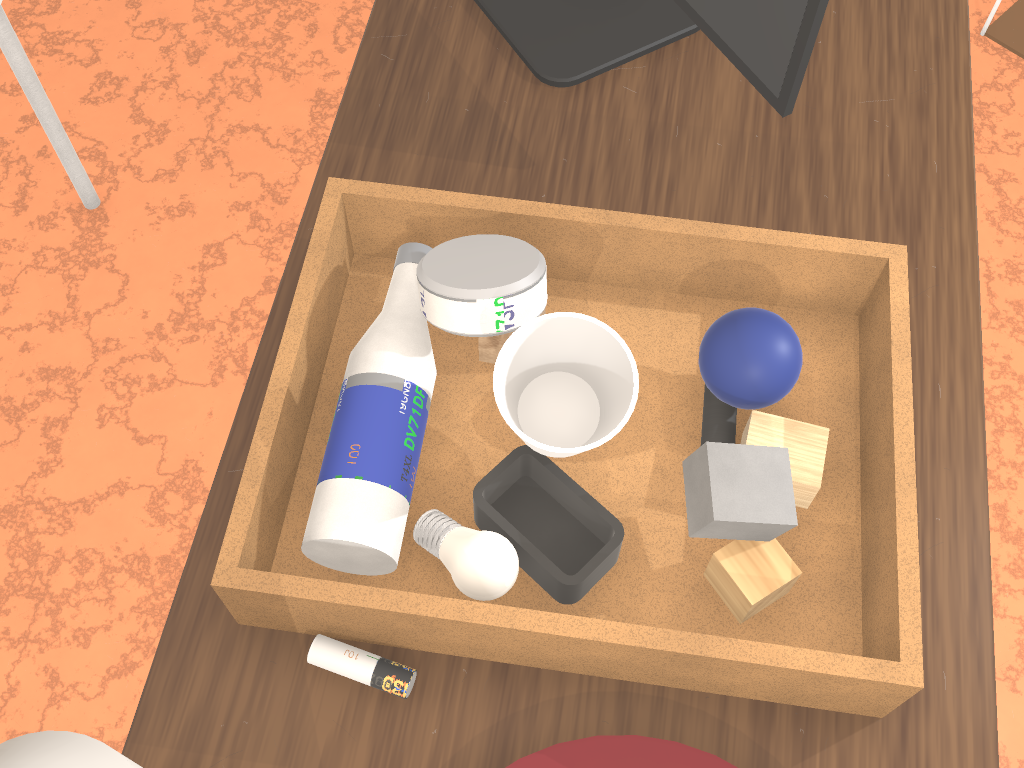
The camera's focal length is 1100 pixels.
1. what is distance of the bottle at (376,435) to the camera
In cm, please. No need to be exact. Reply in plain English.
I'd estimate 68 cm.
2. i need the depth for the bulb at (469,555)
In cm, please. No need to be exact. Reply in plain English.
Estimated at 66 cm.
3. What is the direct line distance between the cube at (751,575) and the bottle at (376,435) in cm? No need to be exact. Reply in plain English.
Around 25 cm.
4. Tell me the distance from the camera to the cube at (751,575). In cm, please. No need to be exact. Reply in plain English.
Somewhere near 66 cm.
